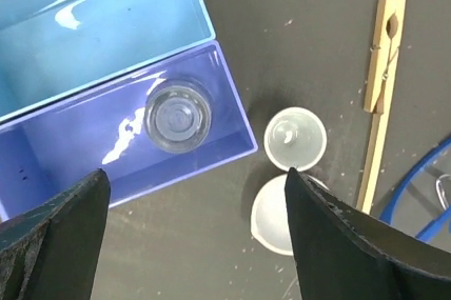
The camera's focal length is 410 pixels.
Does the blue plastic sorting box seen at (98,17) fall inside the right half of the frame? Return JSON. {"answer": "no"}
Turning the image 90 degrees counterclockwise, in which half would the white cup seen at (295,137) land, bottom or top? Return JSON. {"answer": "top"}
